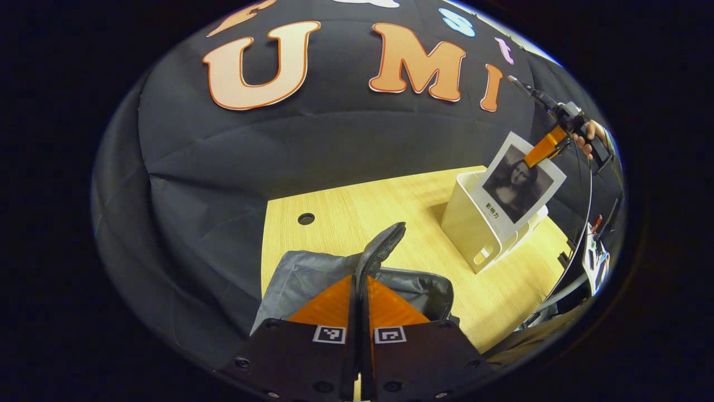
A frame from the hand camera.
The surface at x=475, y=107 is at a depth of 51.4 cm.
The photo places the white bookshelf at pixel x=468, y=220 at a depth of 40.3 cm.
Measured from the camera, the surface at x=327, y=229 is 53.9 cm away.
